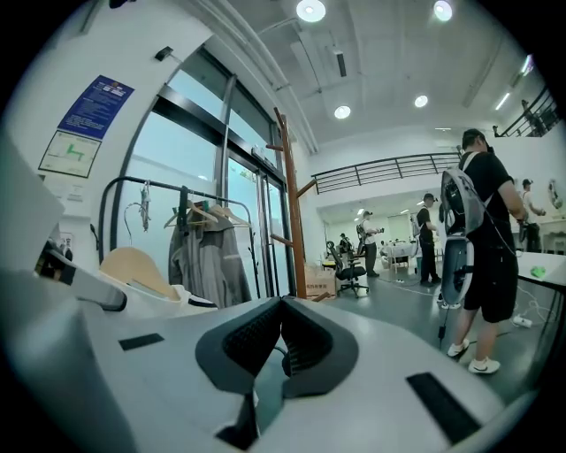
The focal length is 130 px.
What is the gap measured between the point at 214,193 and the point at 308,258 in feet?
9.490

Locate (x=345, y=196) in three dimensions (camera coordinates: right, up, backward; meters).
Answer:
(2.101, 1.116, -4.246)

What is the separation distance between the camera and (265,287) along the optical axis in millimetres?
1901

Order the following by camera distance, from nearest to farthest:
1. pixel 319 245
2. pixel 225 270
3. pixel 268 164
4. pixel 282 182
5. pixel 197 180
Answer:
pixel 225 270
pixel 197 180
pixel 268 164
pixel 282 182
pixel 319 245

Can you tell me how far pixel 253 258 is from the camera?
1166 mm

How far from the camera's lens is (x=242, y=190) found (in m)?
1.739

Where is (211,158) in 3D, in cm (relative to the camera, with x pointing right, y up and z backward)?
(-84.1, 83.1, -135.2)

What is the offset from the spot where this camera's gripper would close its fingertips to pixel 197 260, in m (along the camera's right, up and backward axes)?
(-0.520, -0.137, -0.623)

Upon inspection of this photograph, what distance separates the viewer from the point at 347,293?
2.496 m

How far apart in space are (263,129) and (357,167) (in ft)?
11.139

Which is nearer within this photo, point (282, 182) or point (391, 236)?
point (282, 182)

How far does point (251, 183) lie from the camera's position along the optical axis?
1.954m

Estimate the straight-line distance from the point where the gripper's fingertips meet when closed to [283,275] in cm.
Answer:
246.9

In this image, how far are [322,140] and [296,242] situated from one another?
557.1 cm

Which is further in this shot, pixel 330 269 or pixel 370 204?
pixel 370 204

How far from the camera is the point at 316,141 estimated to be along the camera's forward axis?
14.850ft

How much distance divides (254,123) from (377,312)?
415.8cm

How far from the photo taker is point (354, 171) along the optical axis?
416.2 centimetres

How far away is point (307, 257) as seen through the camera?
356.3cm

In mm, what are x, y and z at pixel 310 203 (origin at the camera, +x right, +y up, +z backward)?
(839, 790, -4023)

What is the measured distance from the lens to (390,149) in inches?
140.75

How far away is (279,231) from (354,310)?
1.871m

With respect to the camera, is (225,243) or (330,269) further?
(330,269)

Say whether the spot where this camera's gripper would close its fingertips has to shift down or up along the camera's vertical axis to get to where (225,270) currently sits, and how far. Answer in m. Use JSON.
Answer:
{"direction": "down", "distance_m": 0.178}

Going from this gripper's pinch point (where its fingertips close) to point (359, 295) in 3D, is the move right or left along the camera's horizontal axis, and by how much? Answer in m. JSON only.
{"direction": "right", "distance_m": 1.482}

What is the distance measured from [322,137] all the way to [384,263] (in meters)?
5.146

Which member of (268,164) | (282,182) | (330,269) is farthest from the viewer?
(330,269)
